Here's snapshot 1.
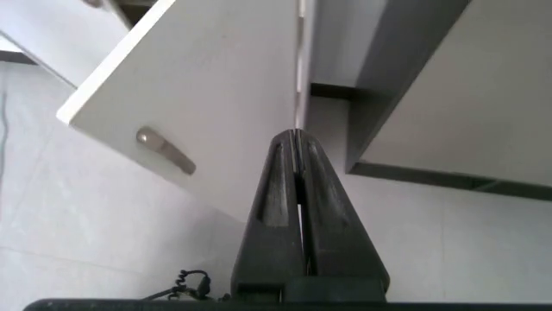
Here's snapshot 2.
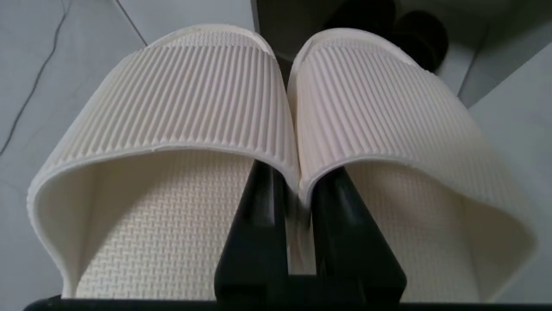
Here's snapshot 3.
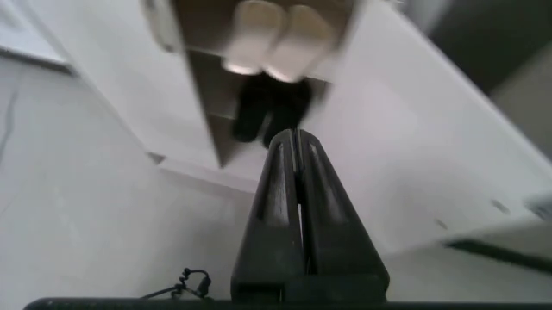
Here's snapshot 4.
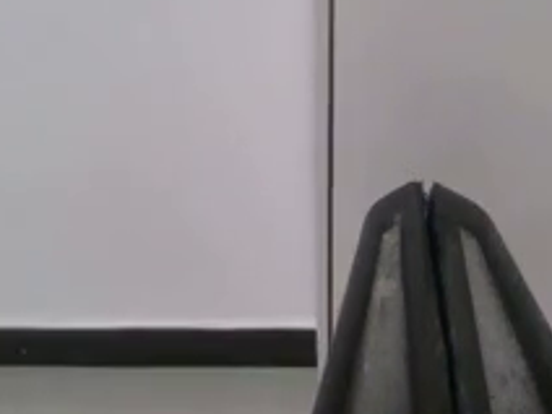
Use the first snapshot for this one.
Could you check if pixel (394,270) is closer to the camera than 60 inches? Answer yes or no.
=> yes
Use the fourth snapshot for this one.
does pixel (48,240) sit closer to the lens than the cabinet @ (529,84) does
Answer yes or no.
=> no
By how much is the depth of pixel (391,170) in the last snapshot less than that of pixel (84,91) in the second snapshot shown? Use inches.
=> 13.3 inches
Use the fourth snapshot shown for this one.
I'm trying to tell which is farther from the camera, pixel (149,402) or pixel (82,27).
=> pixel (149,402)
